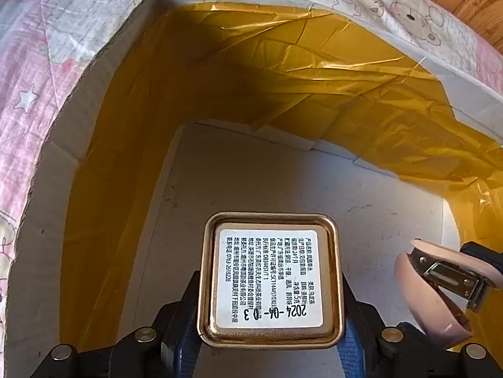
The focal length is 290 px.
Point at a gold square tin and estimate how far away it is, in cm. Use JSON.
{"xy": [247, 328], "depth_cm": 8.1}
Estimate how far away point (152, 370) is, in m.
0.064
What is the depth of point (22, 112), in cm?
16.6
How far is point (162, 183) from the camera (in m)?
0.182
